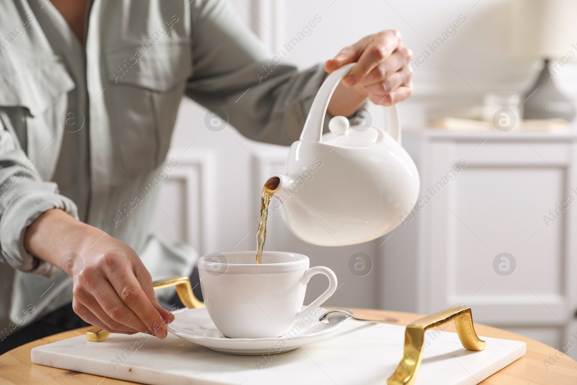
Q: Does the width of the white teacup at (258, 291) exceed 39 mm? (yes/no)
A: Yes
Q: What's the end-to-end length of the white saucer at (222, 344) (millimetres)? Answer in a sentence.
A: It's about 153 mm long.
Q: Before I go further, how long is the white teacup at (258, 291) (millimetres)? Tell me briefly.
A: Around 123 mm, longest side.
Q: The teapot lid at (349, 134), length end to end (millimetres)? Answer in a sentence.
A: It's about 54 mm long.
